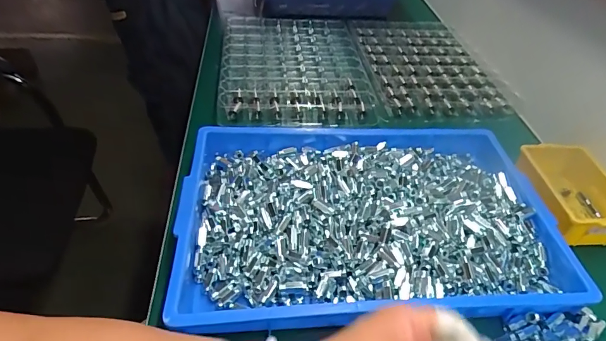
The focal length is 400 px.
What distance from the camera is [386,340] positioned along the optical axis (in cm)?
25.7

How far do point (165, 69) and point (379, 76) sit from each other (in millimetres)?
492

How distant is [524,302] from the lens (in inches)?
14.51

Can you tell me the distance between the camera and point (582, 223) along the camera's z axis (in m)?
0.444

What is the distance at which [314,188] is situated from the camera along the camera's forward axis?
466 mm

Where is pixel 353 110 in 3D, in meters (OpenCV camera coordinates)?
(0.086, -0.098, 0.662)

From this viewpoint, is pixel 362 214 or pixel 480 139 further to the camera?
pixel 480 139

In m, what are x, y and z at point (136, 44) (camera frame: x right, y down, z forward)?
(-0.365, -0.276, 0.926)

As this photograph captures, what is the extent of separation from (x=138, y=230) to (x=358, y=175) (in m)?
1.600

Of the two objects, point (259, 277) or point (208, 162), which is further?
point (208, 162)

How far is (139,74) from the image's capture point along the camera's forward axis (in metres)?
0.970

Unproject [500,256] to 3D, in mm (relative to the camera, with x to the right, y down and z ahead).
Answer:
(220, 96, 425)

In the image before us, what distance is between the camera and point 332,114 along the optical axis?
0.669 meters

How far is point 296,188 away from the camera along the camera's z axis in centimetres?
47.1

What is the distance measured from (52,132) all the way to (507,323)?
130.0 cm

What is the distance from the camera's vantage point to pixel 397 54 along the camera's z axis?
2.673 feet

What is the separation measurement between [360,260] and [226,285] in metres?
0.142

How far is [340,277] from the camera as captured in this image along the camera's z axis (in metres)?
0.415

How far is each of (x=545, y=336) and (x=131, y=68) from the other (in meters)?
0.968

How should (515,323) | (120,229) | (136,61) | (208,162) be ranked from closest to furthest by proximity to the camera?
(515,323), (208,162), (136,61), (120,229)

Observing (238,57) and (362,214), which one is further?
(238,57)

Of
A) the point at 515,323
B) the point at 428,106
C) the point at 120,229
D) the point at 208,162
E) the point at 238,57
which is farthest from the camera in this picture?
the point at 120,229

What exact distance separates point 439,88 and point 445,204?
340mm
